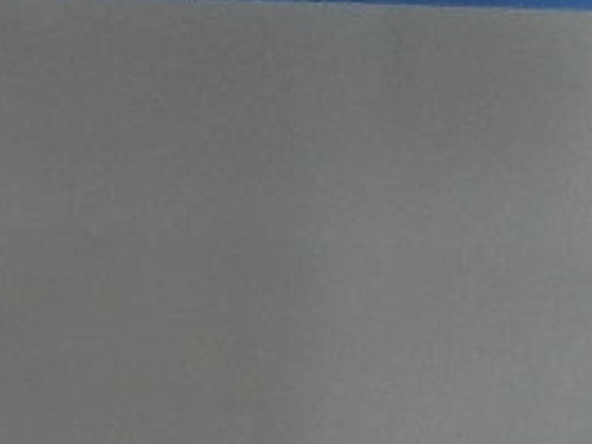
Let me know the depth of the point at (202, 442). I need it in inches. No need to be exact.
Around 13 inches.
camera to the point at (301, 324) distance pls
I need it in inches. No need to be exact.
Around 13 inches.
Can you tell if the point at (521, 218) is more than 9 inches away from the camera? True or false?
True.
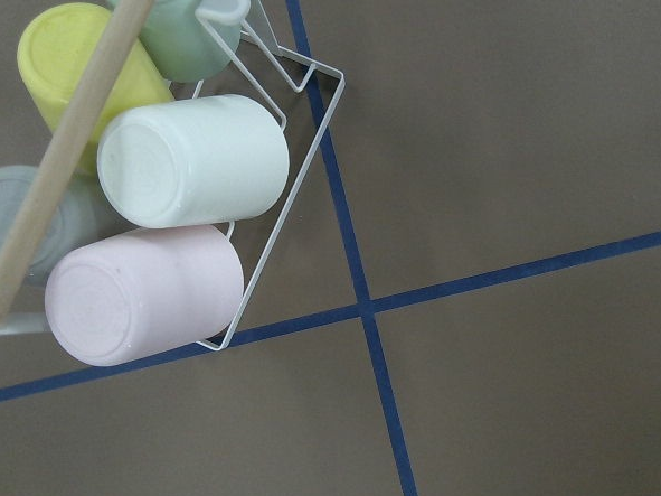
Let me know the depth of the point at (22, 345). I need it in inches. No need to be exact.
Around 16 inches.
camera to the point at (558, 93) distance pls
I need it in inches. No need to be exact.
Around 15 inches.
Can you tell if the point at (53, 414) is more than 26 inches away from the camera? True or false?
False.
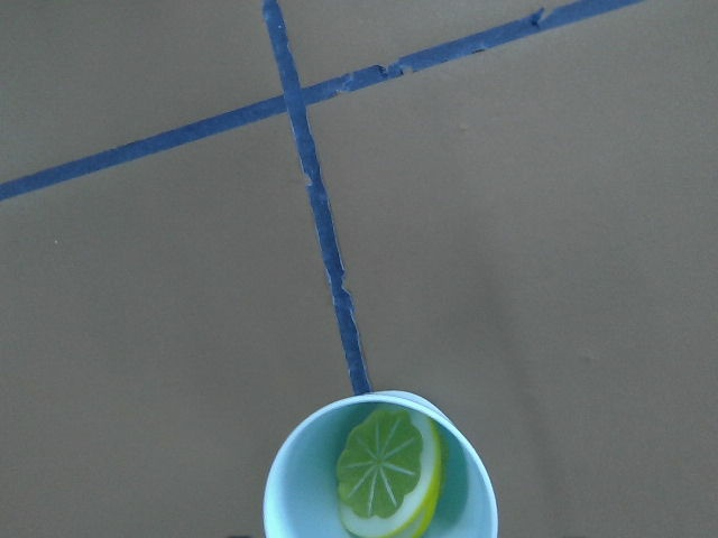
Let me know the depth of the point at (8, 54). I need it in inches. No need to be exact.
Around 12 inches.
camera to the point at (449, 391) distance pls
I need it in inches. No need to be exact.
Around 10 inches.
Can you tell if the point at (386, 415) is more than 20 inches away from the camera? True or false?
False.
